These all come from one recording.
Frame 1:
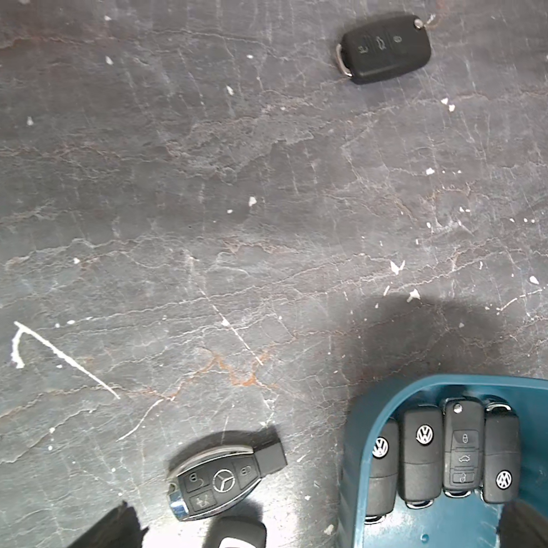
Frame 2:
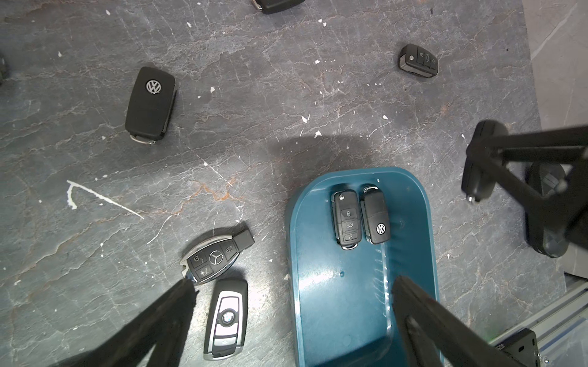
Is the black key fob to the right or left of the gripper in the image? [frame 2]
left
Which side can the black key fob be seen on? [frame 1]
right
